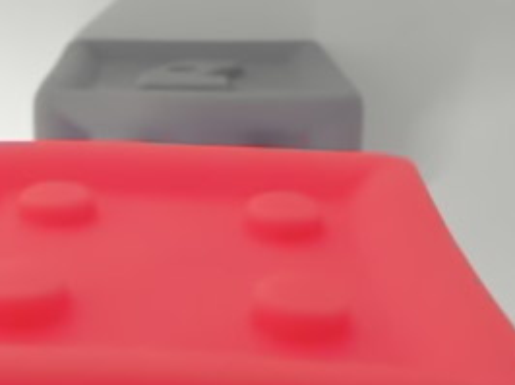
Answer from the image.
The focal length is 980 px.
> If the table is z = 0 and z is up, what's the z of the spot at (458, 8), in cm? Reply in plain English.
It's 0.0 centimeters up.
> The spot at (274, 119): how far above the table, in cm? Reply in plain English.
Its height is 5.0 centimeters.
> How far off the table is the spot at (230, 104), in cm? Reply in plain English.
Its height is 5.0 centimeters.
